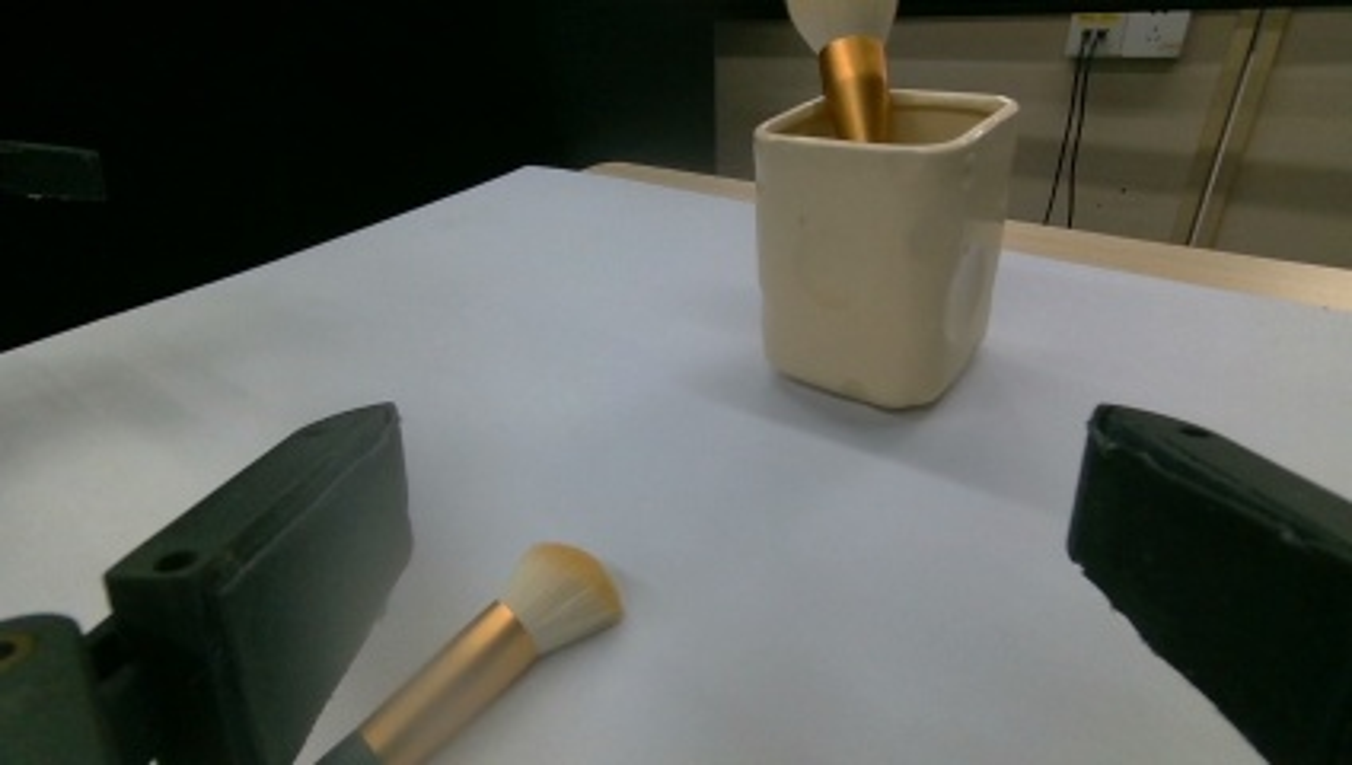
If the gold ferrule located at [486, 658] tows the cream square cup behind it, which way is the pair heading in the image, left or right?
[A] right
[B] left
Answer: B
If crop_x is updated from the gold ferrule's center x to the cream square cup's center x, does the crop move toward the right or left?
[A] right
[B] left
Answer: A
Rejecting the object shown lower in the frame, which of the cream square cup or the gold ferrule would be chosen?
[A] the cream square cup
[B] the gold ferrule
Answer: A
A caption banner slides in from one edge of the photo. From which edge, top or bottom, must it come to cover the gold ferrule before the cream square cup?
[A] top
[B] bottom
Answer: B
